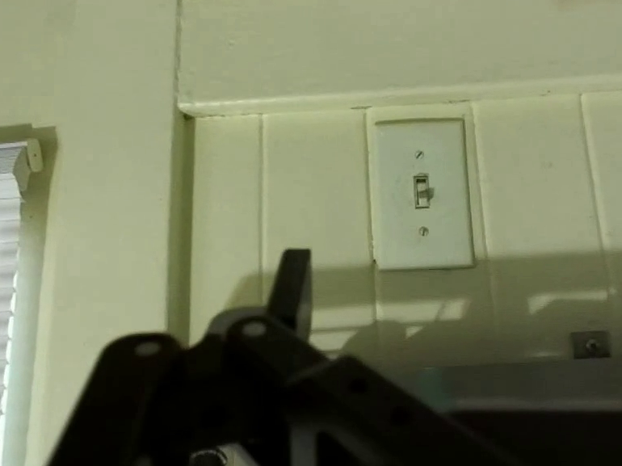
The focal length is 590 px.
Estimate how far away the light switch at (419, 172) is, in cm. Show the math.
Actual size ≈ 11.6 cm
Opposite edges: (417, 120), (424, 268)
Apparent size = √((424 − 417)² + (268 − 120)²) = 148 px
Depth = focal length × actual size ÷ apparent size = 590 × 11.6 ÷ 148 = 46.2 cm
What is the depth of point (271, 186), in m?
0.46
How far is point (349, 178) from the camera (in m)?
0.46
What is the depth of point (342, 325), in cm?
43.2
